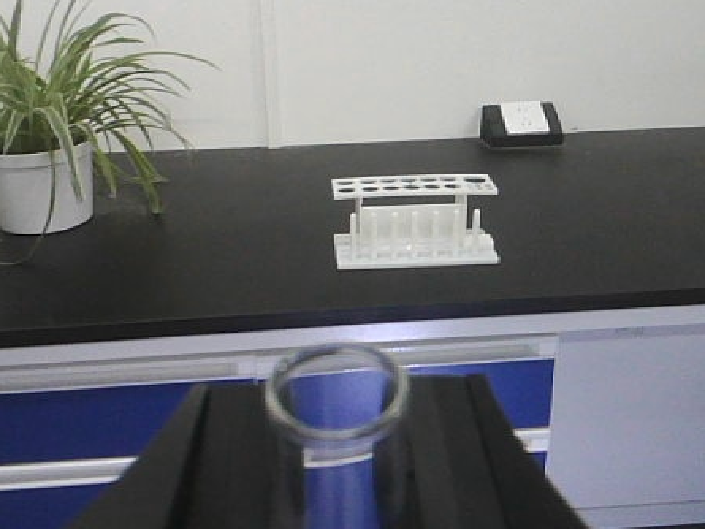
- more remote of point [195, 187] and point [94, 430]: Point [195, 187].
- point [195, 187]–point [476, 521] distance: 129.6 centimeters.
- far object point [152, 328] vs point [704, 382]: Point [704, 382].
- point [295, 336] z-depth: 93.8 centimeters.
- point [366, 496] observed depth: 9.8 centimeters.
